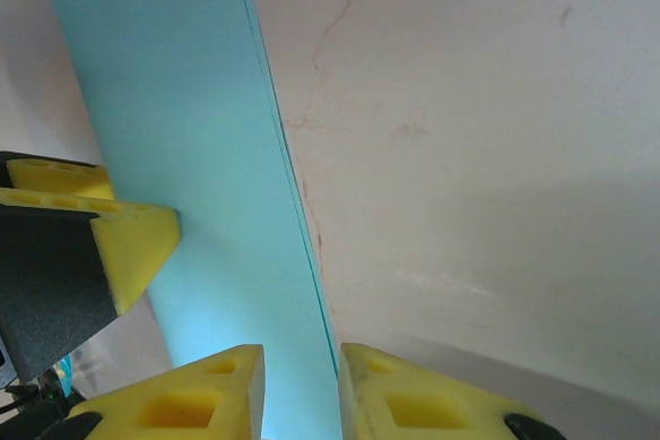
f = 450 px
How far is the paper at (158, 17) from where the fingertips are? ~12.4 cm
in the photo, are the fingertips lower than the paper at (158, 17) yes
